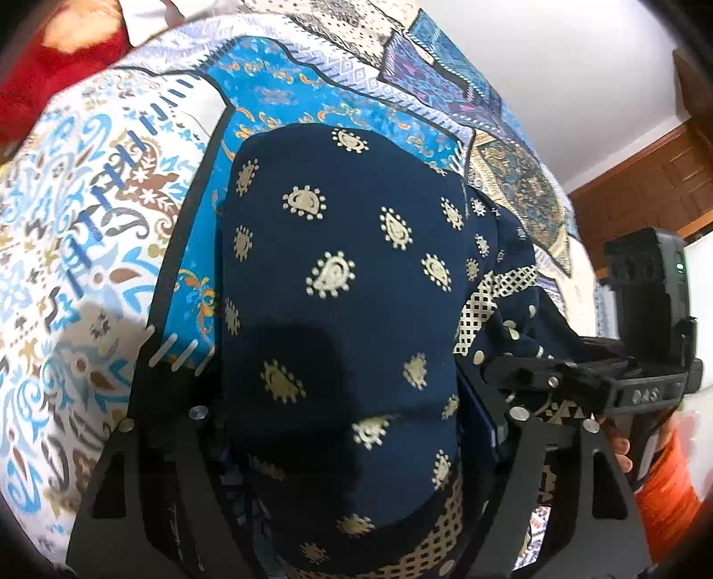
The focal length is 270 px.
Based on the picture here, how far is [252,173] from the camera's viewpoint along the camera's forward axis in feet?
0.231

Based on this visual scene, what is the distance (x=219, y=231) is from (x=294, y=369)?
0.233 ft

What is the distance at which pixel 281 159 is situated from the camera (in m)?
0.068

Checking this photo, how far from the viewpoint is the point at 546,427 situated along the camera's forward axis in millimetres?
59

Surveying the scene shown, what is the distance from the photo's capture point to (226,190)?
10.8cm

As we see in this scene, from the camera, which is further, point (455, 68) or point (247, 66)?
point (455, 68)

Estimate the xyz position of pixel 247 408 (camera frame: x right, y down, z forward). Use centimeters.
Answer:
(-3.0, 3.3, 6.4)

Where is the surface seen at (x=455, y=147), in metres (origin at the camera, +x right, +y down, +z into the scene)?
(0.107, -0.152, 0.258)

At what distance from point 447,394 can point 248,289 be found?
63 mm

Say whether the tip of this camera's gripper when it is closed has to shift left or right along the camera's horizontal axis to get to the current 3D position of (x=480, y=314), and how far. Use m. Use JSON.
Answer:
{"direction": "right", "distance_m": 0.065}

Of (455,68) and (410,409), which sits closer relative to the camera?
(410,409)

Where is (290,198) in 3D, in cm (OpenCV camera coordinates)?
(-1.7, -2.2, 6.6)

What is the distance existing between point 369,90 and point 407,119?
50 mm

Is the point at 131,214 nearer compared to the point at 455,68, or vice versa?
the point at 131,214

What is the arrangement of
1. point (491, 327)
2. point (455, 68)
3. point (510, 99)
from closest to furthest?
point (491, 327), point (455, 68), point (510, 99)

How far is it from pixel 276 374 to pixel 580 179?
268.0cm

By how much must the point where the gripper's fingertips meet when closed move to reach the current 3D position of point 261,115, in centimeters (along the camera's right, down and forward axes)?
(-6.3, -14.9, 1.8)

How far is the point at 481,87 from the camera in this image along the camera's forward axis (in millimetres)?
474

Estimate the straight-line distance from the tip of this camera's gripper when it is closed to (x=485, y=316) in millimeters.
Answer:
71

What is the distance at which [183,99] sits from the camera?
90 mm

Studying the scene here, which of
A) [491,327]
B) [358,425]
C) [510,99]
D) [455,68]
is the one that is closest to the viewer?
[358,425]

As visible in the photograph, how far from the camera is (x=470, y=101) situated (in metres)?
0.443

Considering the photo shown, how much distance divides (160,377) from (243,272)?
4.9 cm

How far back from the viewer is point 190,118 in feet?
0.302

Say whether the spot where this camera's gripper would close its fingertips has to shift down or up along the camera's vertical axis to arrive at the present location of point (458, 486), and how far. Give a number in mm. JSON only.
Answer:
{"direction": "down", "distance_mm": 31}

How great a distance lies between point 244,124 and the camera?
13.1cm
